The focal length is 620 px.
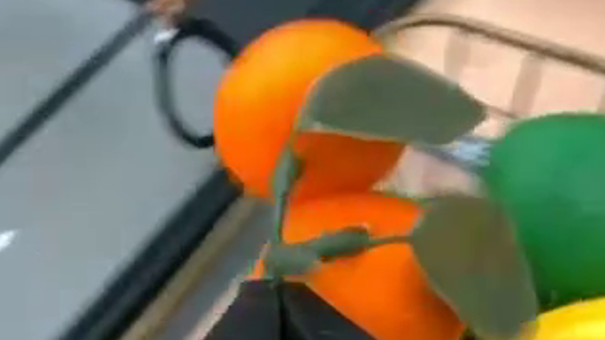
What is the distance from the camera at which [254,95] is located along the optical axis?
0.128 m

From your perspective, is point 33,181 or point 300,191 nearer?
point 300,191

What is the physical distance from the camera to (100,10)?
6.152ft

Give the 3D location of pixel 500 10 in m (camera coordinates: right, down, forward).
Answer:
(0.122, -0.100, 0.418)

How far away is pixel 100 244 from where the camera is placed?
1376 mm

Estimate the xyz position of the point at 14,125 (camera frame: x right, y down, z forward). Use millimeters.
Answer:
(-798, -125, 1642)

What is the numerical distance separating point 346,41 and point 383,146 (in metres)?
0.024

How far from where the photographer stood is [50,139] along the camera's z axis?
1594 mm

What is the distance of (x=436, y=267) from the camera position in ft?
0.415

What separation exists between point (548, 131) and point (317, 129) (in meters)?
0.117

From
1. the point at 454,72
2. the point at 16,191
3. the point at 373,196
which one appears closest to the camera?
the point at 373,196

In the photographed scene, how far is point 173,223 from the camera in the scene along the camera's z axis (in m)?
0.331

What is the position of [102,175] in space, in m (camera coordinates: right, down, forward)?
(-0.495, 0.014, 1.492)

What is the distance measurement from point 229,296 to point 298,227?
0.214 meters

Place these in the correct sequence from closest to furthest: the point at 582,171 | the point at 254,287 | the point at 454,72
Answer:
1. the point at 254,287
2. the point at 582,171
3. the point at 454,72

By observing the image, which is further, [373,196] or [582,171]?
[582,171]

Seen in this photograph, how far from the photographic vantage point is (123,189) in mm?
1459

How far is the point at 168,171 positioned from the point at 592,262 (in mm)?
1349

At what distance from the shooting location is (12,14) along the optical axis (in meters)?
1.937

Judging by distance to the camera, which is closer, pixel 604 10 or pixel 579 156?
pixel 579 156

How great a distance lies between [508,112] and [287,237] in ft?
0.907

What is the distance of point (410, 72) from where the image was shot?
121 millimetres
